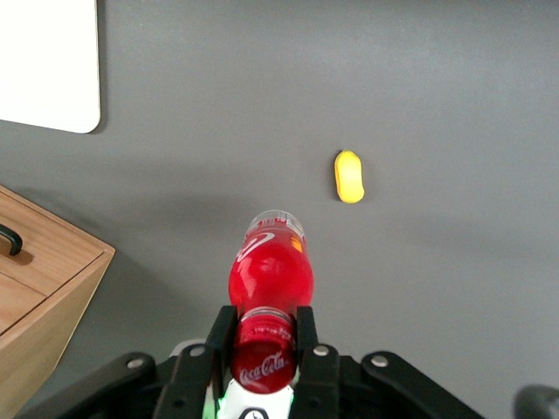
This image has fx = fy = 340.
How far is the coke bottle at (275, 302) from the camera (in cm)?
17.2
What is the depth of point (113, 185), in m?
0.581
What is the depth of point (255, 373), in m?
0.118
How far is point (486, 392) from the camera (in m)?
0.709
